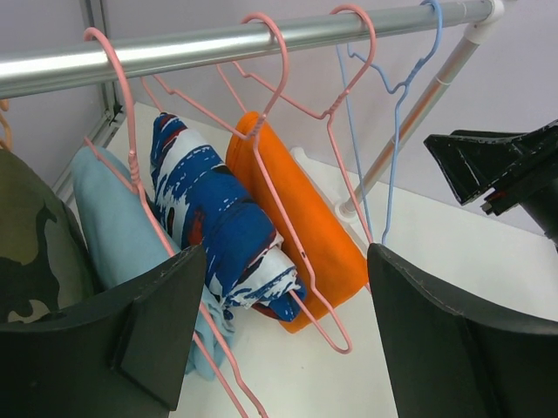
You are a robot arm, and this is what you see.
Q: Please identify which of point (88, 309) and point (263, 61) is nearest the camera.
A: point (88, 309)
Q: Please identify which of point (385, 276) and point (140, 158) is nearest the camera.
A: point (385, 276)
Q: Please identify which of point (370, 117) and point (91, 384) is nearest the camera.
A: point (91, 384)
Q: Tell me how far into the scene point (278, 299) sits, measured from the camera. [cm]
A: around 40.4 cm
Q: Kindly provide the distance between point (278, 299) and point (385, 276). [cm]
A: around 29.6 cm
